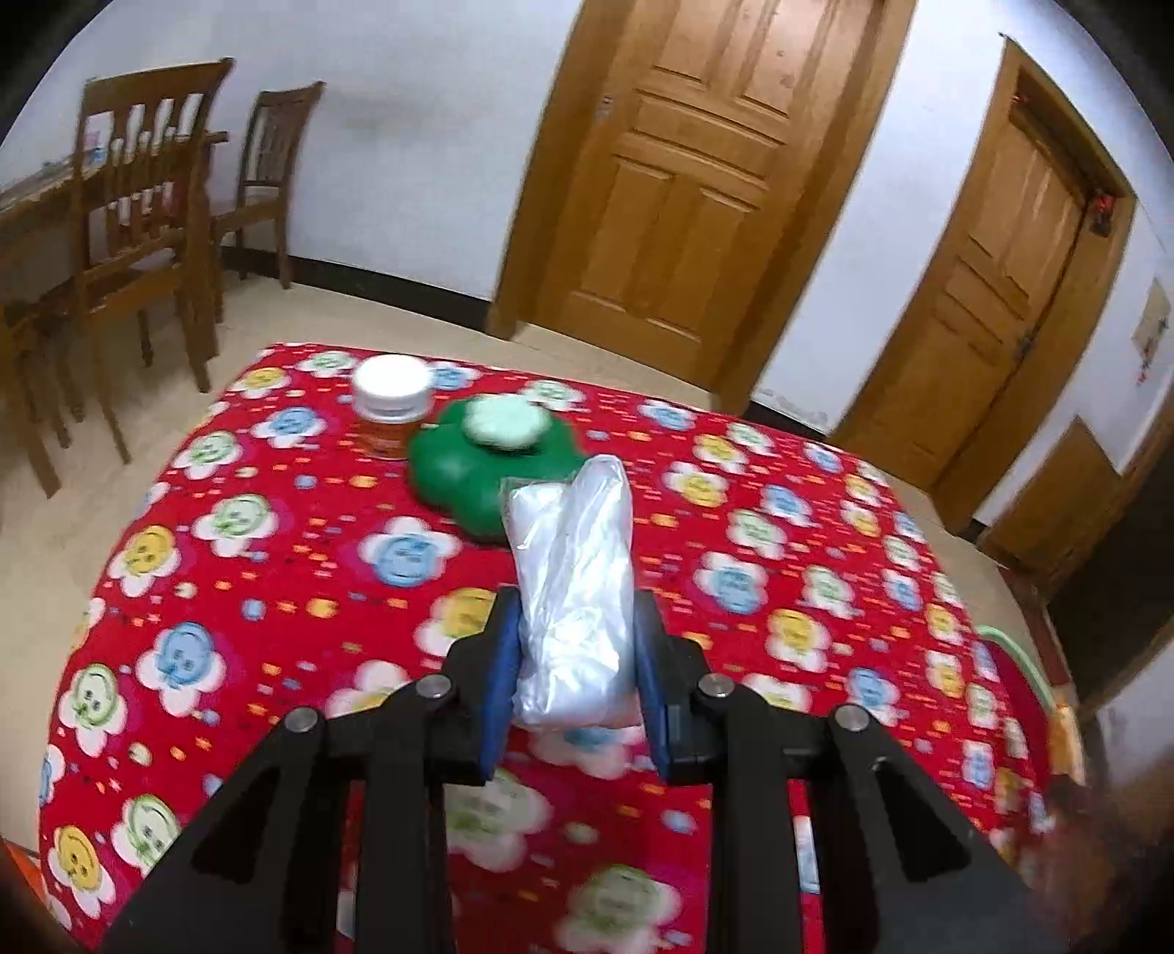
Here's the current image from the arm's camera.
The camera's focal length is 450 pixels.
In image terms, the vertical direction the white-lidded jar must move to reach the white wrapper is down.
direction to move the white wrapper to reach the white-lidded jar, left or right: left
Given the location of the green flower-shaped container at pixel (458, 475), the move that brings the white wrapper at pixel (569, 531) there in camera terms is 5.2 centimeters to the left, 1.6 centimeters up and 8.5 centimeters forward.
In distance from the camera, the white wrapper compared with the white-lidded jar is closer.
